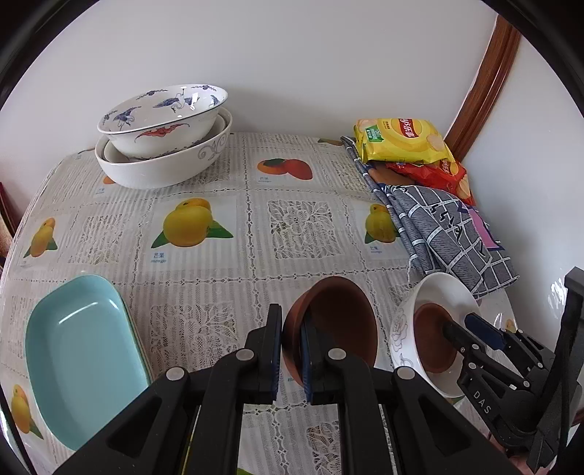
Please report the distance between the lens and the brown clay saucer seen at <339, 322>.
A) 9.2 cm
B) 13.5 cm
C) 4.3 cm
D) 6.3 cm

B) 13.5 cm

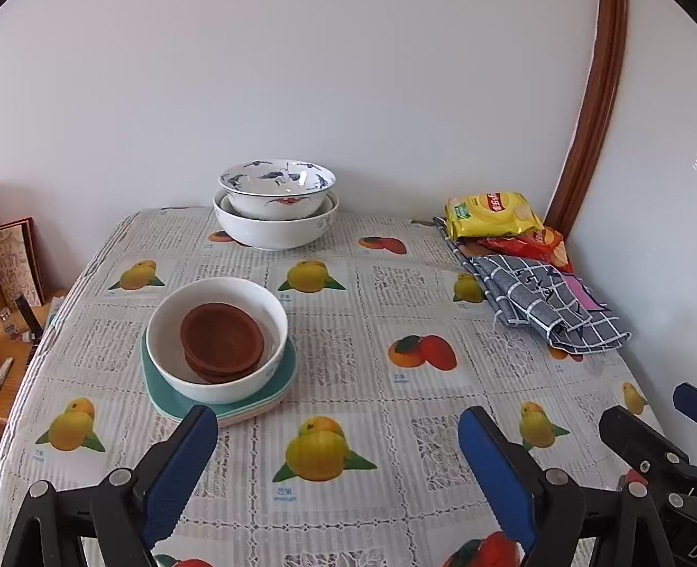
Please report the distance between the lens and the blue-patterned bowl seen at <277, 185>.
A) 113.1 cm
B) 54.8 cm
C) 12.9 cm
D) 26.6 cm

B) 54.8 cm

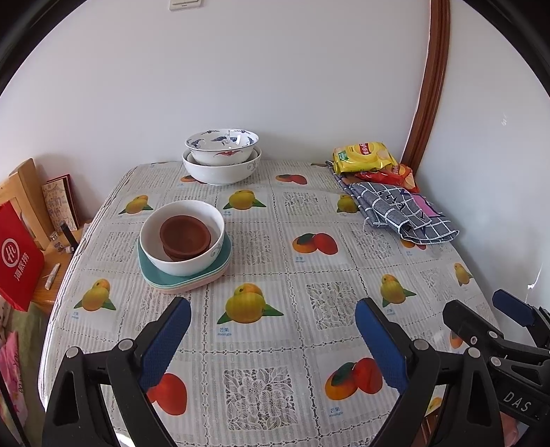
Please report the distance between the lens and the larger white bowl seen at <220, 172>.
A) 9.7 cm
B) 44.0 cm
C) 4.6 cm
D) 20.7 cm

B) 44.0 cm

